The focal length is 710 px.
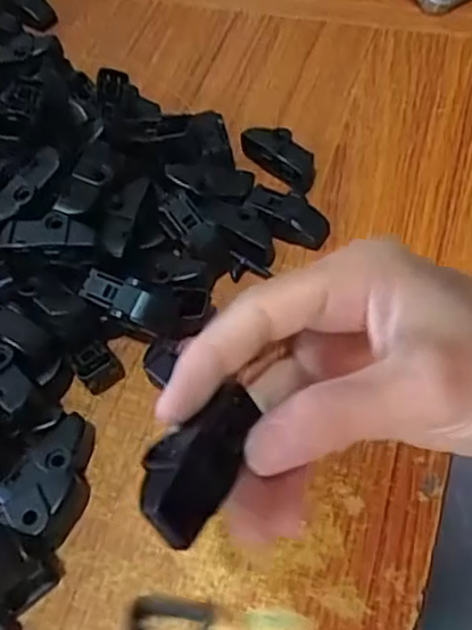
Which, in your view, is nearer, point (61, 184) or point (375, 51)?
point (61, 184)

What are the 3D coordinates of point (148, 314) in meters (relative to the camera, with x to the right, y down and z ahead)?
(-0.039, 0.000, 0.316)

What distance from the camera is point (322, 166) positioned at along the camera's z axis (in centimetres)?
38.7

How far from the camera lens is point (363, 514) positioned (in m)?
0.285

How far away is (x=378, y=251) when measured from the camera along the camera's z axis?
0.211 m

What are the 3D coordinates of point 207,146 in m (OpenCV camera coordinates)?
(-0.015, -0.092, 0.385)

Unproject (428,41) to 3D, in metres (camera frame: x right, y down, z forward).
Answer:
(0.119, -0.169, 0.433)

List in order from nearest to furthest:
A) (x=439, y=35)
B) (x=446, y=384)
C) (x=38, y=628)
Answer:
(x=446, y=384) → (x=38, y=628) → (x=439, y=35)

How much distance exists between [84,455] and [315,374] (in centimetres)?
13.5

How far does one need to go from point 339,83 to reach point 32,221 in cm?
20.6

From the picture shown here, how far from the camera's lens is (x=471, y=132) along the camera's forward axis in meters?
0.392

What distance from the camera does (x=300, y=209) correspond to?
13.92 inches

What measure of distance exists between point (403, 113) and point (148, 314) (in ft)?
0.658

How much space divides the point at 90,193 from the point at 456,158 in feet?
0.648

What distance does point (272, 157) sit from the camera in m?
0.375

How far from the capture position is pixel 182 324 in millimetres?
322

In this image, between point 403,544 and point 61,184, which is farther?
point 61,184

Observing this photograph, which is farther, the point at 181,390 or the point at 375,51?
the point at 375,51

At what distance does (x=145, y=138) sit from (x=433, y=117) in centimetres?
16.6

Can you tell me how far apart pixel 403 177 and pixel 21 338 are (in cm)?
21.4

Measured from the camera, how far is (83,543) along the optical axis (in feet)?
0.957

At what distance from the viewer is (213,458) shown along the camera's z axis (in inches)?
7.41

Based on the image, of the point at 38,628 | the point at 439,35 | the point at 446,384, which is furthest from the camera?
the point at 439,35
